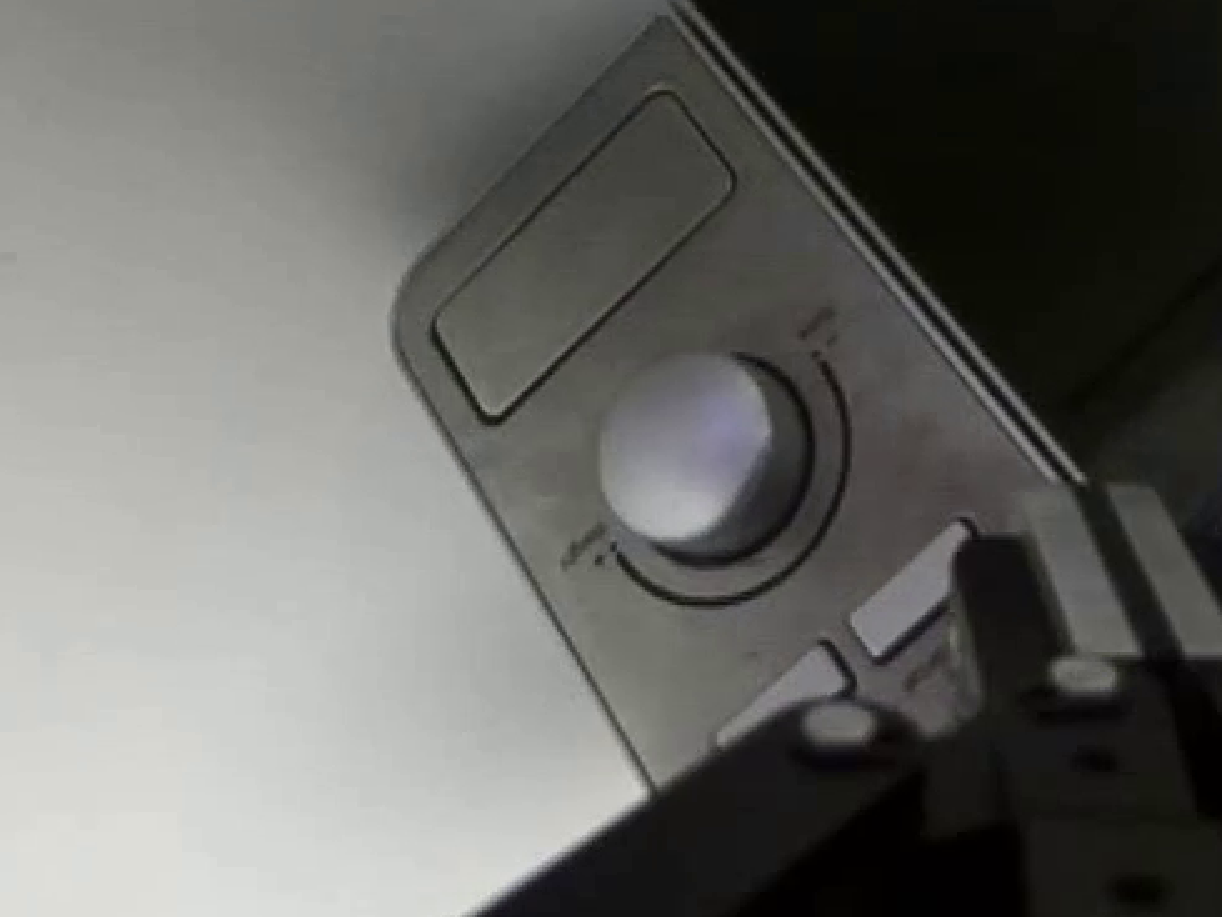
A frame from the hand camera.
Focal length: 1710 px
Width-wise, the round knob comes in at 3.3 cm.
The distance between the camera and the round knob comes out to 25.1 cm.
